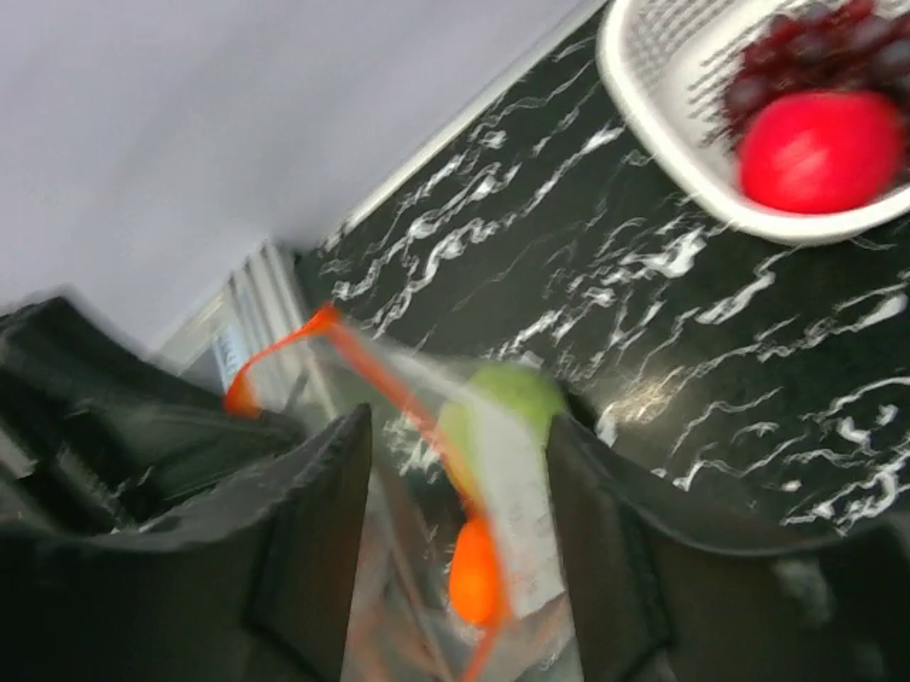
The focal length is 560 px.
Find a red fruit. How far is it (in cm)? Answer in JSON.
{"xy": [819, 152], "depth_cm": 29.0}
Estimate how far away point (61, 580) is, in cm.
5.8
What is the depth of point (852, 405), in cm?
34.0
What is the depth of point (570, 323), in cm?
44.3
